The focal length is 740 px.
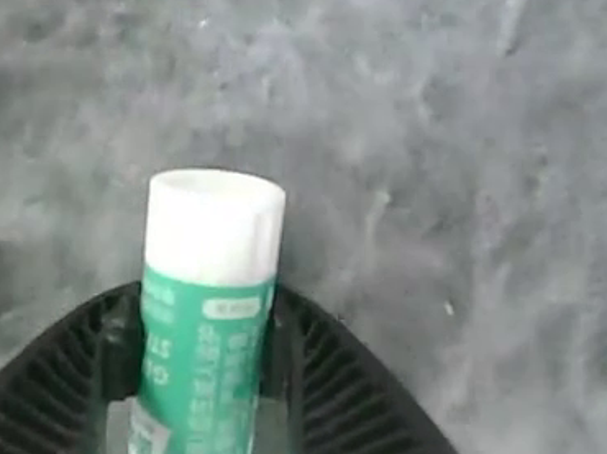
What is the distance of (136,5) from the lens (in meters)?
0.113

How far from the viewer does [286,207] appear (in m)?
0.124

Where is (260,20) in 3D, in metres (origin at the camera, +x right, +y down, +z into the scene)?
(-0.007, -0.032, 0.114)

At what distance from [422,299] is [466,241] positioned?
0.49 inches

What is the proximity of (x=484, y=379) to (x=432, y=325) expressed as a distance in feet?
0.046

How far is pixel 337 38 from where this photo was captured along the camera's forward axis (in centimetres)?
11.6

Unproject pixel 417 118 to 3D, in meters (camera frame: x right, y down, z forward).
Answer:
(0.018, -0.018, 0.120)

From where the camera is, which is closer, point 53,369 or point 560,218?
point 53,369

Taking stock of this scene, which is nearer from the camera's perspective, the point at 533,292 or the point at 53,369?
the point at 53,369

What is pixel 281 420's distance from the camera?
13.3cm

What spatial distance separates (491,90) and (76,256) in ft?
0.242

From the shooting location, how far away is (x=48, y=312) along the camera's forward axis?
0.127 m

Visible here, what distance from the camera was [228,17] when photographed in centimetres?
11.4

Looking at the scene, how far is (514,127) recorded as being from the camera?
12.1 centimetres

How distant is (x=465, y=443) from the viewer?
0.455ft

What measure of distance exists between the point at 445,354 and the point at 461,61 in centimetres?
5.1

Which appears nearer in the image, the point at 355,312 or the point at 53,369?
the point at 53,369

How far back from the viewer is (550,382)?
13.5cm

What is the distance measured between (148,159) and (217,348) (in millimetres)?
33

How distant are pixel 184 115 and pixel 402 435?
5.9cm

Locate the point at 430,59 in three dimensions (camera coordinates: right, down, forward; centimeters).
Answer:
(2.0, -2.6, 11.7)
